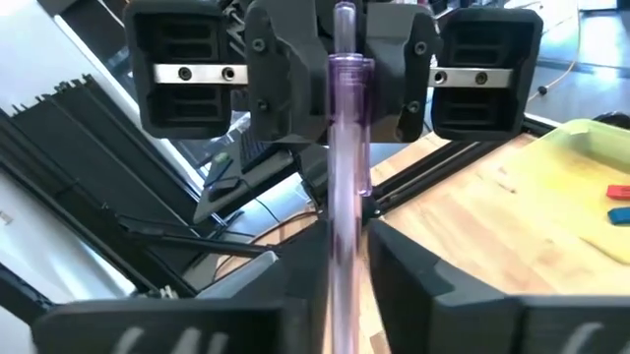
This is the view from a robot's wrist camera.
the purple pen @ (x=346, y=167) observed depth (cm) ... 11
the spot at (x=597, y=196) vs the spot at (x=105, y=98) farther ... spot at (x=105, y=98)
the spot at (x=441, y=148) depth value (cm) ... 66
the spot at (x=373, y=215) depth estimate (cm) ... 60
proximity winner the spot at (x=590, y=166) vs the spot at (x=237, y=144) ... spot at (x=590, y=166)
distance camera to the spot at (x=317, y=133) (cm) ... 11
Euclidean distance the purple pen @ (x=346, y=167) to the spot at (x=373, y=215) (cm) ... 51
